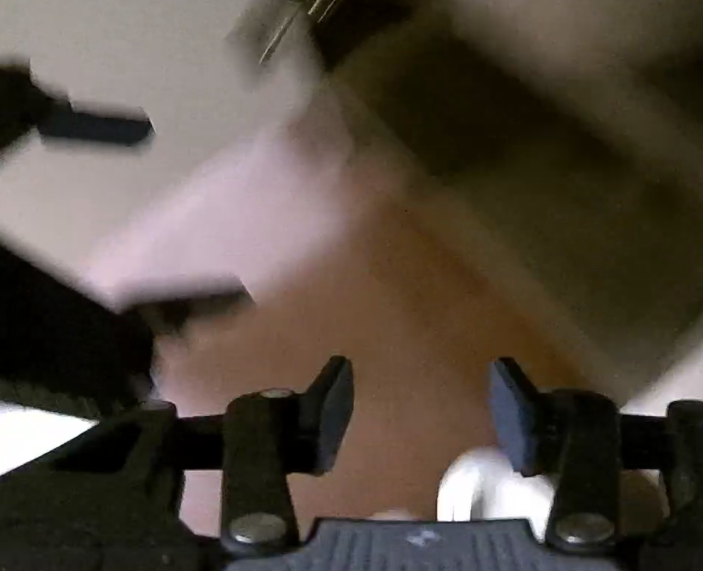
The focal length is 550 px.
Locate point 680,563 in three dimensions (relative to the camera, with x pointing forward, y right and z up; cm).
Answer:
(4.7, 3.4, -3.1)

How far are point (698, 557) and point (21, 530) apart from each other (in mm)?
80

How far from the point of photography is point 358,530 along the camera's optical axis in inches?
2.46

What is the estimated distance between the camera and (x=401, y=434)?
667mm

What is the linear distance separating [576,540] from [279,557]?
34 mm

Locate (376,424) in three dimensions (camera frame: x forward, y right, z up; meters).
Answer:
(0.680, 0.028, -0.173)

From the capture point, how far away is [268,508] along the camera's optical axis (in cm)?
6.7

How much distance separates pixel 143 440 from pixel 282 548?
1.32 inches

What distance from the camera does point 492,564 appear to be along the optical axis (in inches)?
2.13

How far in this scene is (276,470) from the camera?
7.6cm

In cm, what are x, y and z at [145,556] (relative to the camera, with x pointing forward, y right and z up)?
(5.6, -2.4, -3.1)

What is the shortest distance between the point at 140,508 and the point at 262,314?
2.387 ft

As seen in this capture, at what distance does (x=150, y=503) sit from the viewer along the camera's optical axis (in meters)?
0.065

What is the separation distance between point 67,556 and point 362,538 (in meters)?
0.036

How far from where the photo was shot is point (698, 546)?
4.9cm

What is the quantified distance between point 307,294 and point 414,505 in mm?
322

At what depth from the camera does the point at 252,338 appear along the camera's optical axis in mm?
773

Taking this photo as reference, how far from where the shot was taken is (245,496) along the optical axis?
0.070 meters
